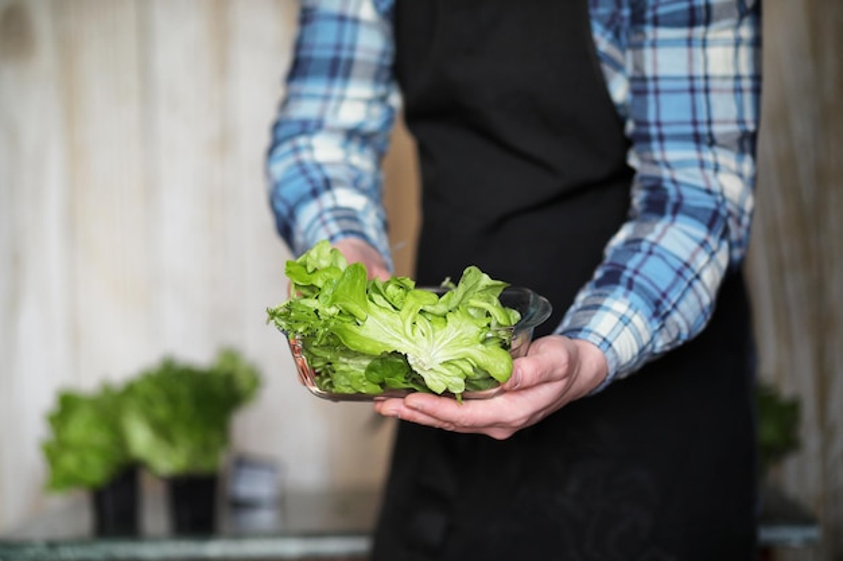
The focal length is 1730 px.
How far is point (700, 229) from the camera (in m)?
1.47
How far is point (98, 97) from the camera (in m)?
2.53
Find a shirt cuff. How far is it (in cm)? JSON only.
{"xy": [610, 331], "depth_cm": 139.7}
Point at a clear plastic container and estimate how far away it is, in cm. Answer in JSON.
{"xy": [519, 346], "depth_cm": 127.6}
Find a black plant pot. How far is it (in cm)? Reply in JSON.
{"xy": [117, 505], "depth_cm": 226.5}
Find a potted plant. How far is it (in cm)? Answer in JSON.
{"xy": [187, 429], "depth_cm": 224.6}
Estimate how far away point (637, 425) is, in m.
1.56
